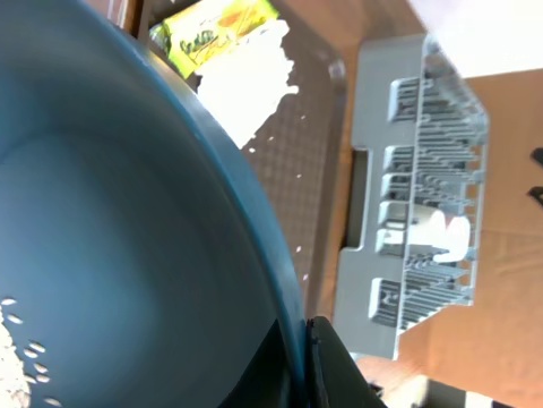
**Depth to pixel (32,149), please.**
13.8 cm

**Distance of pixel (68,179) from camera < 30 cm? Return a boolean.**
true

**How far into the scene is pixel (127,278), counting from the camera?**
14.1 cm

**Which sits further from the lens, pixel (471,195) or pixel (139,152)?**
pixel (471,195)

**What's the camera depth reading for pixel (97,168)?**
13.1 cm

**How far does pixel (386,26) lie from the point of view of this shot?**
62.0 cm

